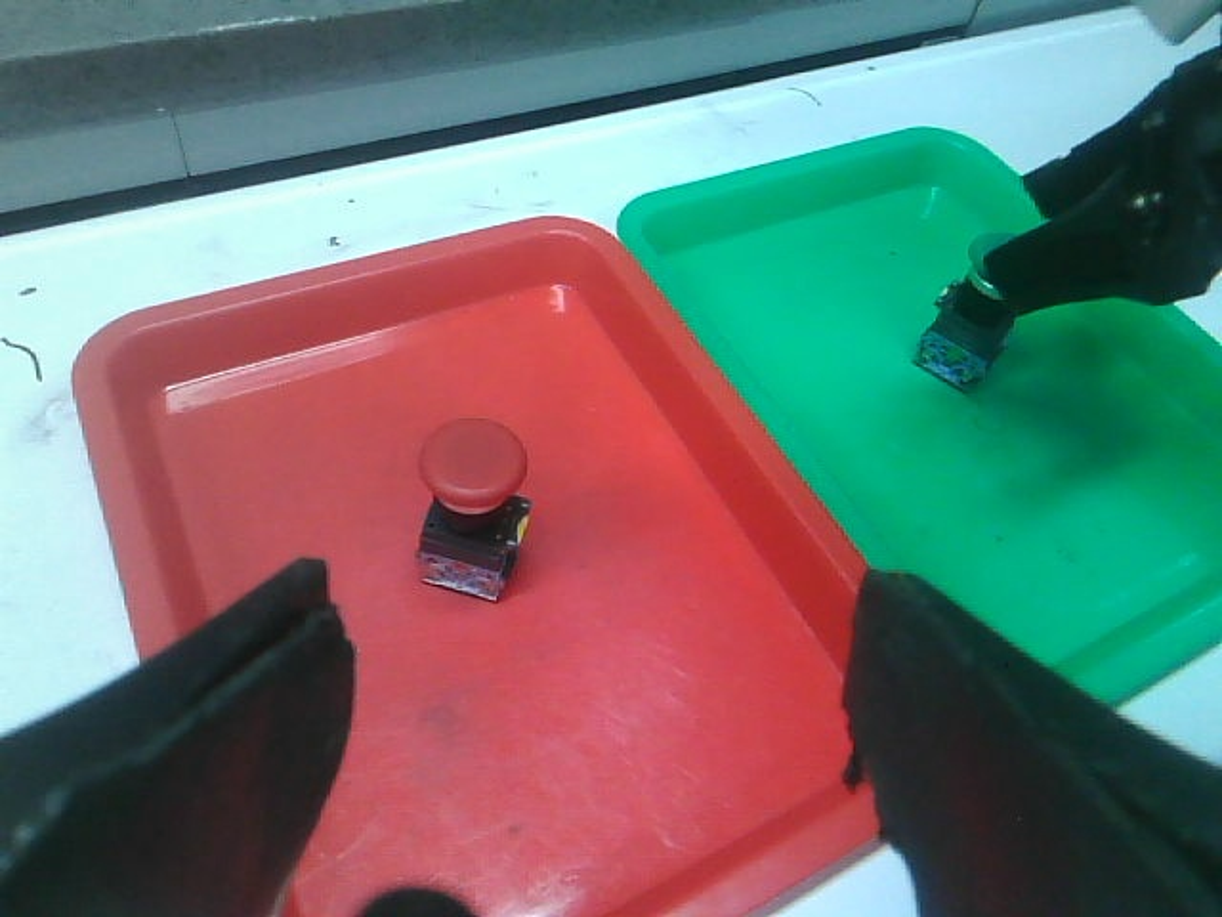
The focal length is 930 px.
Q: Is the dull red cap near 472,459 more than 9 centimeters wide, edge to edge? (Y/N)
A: N
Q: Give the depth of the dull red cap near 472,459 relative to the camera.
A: 33.0 centimeters
